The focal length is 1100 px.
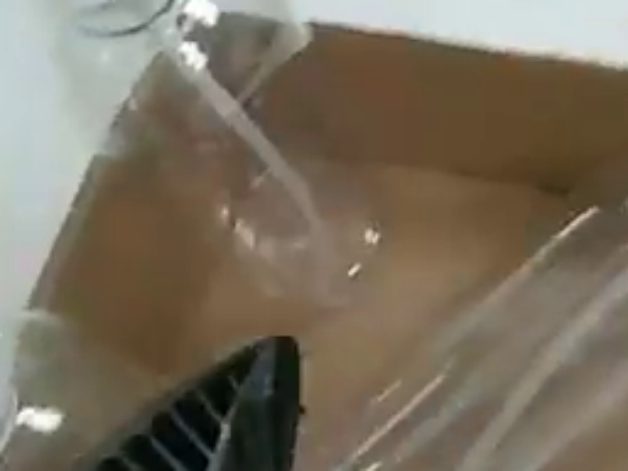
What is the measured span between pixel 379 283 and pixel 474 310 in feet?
0.084

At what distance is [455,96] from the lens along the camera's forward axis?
0.247 m

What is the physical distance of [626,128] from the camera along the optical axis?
0.236 meters

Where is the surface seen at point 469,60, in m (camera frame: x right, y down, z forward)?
(0.033, -0.037, 0.234)

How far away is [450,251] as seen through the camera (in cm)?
27.2

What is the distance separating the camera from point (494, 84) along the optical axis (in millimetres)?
238

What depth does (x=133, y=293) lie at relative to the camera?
10.25 inches

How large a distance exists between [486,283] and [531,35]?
6.9cm

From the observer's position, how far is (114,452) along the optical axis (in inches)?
4.32

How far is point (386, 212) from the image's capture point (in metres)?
0.280

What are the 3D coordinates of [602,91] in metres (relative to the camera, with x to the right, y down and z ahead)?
(0.060, -0.030, 0.227)

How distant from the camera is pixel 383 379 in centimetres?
26.4

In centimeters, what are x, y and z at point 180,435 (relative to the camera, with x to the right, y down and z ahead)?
(-1.4, 2.1, 11.6)

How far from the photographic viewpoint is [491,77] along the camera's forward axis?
0.235 m
